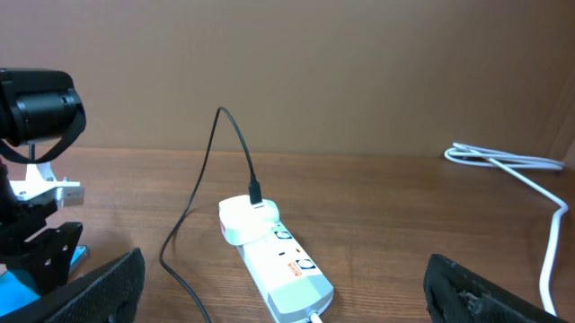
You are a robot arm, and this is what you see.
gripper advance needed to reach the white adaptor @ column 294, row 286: 13.6cm
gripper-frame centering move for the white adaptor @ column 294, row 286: 0.9cm right, 16.0cm down
